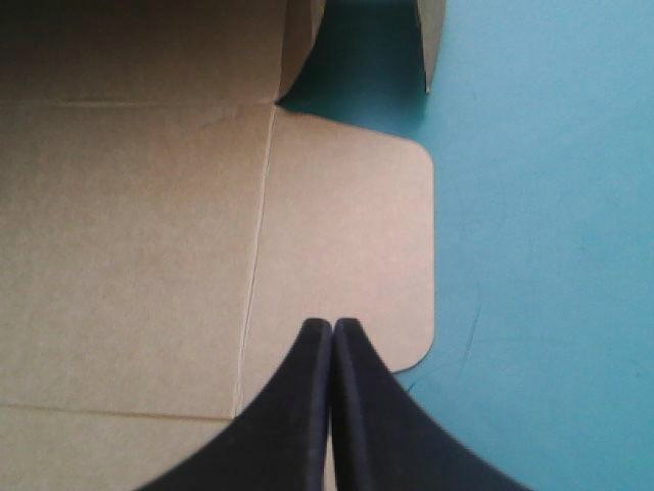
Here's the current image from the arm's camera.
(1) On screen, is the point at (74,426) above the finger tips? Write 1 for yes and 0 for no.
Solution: 0
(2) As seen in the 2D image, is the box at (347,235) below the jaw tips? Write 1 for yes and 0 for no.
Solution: 0
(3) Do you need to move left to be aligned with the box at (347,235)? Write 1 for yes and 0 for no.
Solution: 0
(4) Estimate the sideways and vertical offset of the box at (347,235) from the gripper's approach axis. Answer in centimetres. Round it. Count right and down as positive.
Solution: (1, 3)
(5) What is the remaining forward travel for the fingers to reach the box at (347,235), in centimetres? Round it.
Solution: 15
